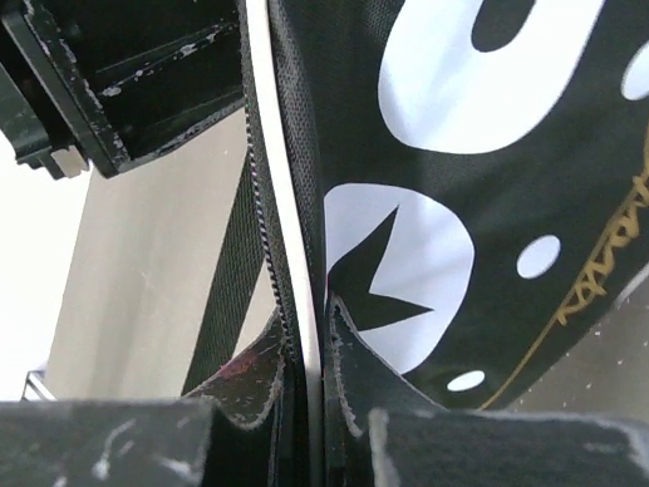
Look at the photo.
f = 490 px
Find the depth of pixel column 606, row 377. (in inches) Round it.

I'd estimate 10 inches.

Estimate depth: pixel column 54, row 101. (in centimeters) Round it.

Depth: 13 centimeters.

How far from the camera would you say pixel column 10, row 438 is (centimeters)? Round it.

It's 3 centimeters away.

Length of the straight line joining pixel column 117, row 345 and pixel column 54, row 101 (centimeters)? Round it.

55 centimeters

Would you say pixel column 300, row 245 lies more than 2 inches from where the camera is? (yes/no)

Yes.

